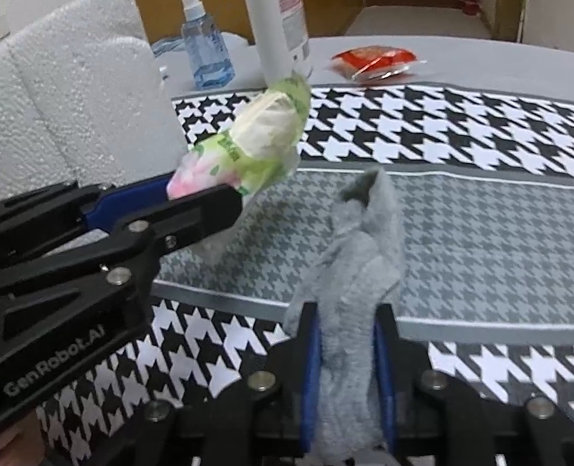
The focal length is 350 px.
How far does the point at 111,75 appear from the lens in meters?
0.198

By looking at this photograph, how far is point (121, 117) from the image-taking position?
216 mm

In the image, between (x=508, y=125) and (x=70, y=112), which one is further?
(x=508, y=125)

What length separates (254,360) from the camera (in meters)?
0.161

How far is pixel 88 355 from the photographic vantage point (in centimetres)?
7.5

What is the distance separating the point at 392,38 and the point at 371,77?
0.494ft

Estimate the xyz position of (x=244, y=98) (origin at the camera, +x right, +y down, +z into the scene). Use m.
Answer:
(-0.048, -0.139, 0.347)

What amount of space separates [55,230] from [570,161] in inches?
12.50

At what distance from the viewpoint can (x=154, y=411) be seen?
0.070m

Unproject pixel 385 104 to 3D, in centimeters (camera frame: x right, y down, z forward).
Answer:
(8.3, -11.2, 28.2)

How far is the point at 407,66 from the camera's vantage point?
29.6cm

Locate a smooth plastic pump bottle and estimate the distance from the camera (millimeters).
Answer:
[274, 11], 273 millimeters

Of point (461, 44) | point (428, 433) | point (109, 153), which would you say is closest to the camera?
point (428, 433)

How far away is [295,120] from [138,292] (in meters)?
0.105

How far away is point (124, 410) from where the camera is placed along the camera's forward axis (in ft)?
0.511

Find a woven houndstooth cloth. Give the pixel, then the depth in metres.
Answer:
[547, 234], 0.161 metres

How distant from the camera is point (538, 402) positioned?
0.058 metres

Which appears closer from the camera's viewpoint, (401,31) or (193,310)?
(193,310)

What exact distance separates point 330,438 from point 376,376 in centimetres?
2.7
